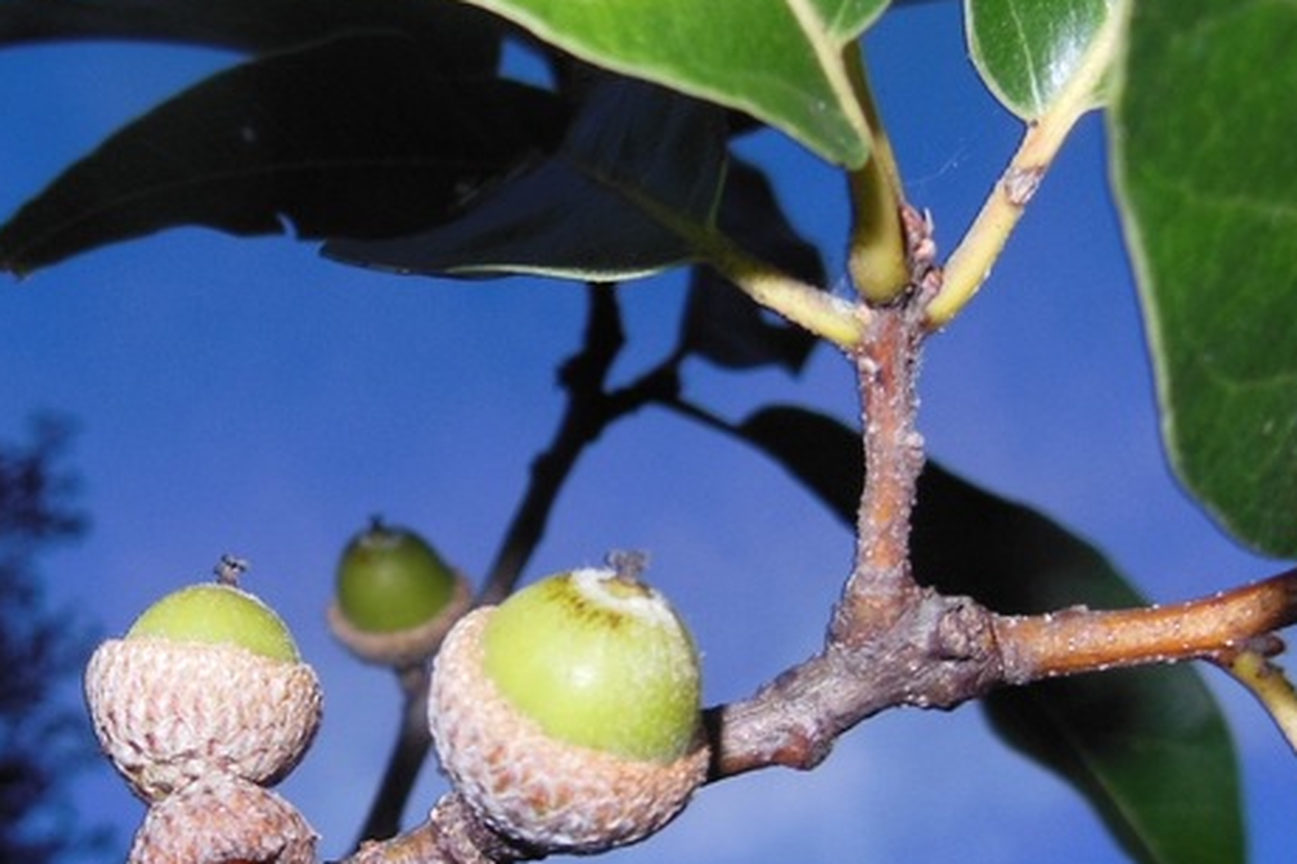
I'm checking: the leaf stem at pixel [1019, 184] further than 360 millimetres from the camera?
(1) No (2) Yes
1
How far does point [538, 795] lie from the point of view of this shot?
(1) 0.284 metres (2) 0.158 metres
2
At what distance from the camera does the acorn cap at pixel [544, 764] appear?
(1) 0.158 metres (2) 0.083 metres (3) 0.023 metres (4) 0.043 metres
1
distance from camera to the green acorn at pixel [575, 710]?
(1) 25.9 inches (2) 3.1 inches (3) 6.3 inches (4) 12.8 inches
3
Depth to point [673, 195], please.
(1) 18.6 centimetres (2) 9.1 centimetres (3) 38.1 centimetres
1
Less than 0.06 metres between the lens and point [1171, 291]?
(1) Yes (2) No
2
